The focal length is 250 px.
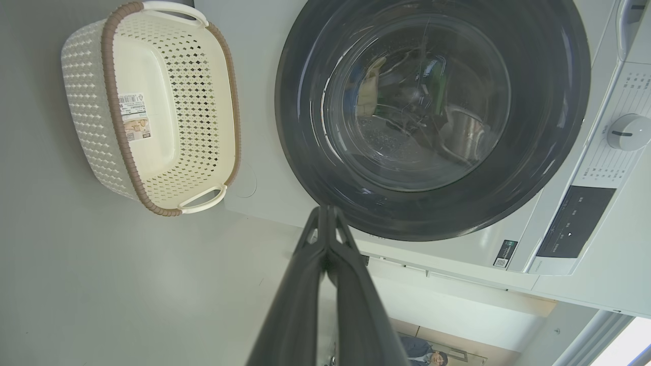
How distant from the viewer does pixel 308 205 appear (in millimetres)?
543
